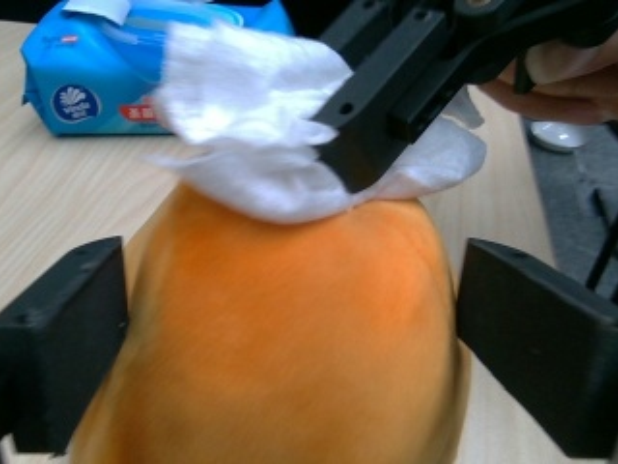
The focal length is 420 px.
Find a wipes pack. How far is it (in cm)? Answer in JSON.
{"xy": [93, 43], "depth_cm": 29.1}
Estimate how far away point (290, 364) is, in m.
0.086
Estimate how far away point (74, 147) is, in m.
0.318
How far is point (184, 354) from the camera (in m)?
0.088
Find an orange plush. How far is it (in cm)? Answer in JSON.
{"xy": [292, 362], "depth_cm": 8.6}
